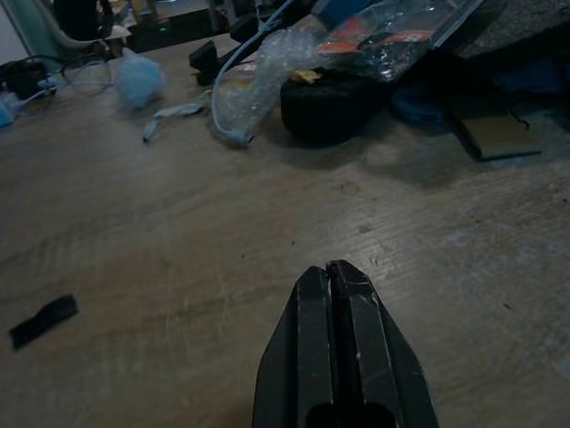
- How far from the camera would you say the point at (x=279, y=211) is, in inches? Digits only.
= 11
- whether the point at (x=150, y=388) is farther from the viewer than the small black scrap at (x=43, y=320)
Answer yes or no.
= No.
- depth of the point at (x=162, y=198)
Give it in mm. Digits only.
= 310
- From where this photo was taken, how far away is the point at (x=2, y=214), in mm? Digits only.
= 334
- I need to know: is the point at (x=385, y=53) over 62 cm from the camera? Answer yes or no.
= No.
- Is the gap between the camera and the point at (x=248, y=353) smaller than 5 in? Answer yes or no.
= No.
